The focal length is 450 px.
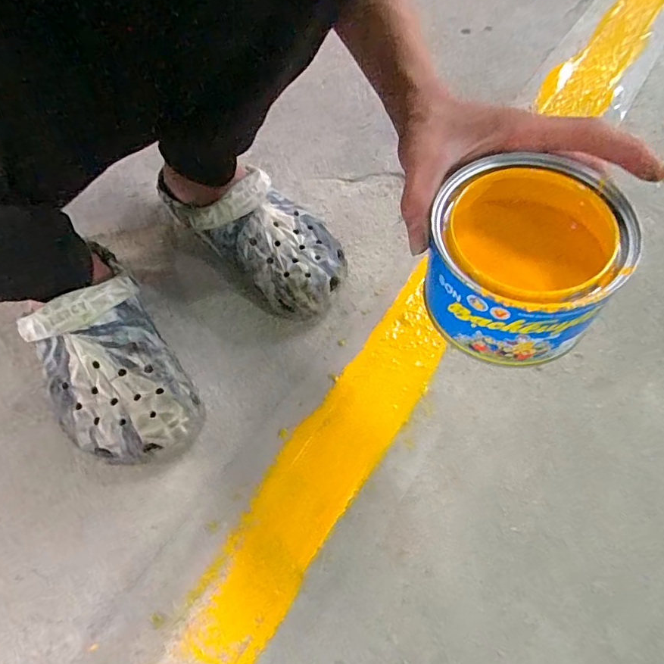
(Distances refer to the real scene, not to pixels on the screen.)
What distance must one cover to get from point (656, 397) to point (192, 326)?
1.599 feet

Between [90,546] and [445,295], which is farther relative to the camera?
[90,546]

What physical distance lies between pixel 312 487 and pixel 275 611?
9.9 cm

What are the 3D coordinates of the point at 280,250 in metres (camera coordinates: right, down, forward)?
(-0.051, -0.082, 0.461)

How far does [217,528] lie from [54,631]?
13.3 cm

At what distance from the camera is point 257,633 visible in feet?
1.165

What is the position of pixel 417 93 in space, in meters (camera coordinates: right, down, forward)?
(0.057, -0.157, 0.294)

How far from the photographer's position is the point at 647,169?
223 millimetres

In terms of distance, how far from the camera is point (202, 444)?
0.428m

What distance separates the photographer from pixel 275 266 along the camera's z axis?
45.5 cm

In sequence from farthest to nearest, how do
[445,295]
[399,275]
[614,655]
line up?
[399,275] > [614,655] > [445,295]

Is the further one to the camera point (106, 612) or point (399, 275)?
point (399, 275)

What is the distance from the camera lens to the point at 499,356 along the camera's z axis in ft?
0.840

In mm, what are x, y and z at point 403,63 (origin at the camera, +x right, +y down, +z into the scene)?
(49, -181, 302)

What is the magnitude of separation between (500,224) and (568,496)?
0.269 metres

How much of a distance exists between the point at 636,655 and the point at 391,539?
0.211m

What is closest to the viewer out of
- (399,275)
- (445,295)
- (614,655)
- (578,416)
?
(445,295)

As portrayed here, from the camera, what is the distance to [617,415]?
1.410 ft

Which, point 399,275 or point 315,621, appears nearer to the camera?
point 315,621

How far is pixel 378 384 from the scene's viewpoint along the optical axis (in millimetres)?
449

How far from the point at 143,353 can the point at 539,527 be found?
0.384 m

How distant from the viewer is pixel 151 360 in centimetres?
41.0

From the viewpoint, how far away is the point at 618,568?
1.207ft
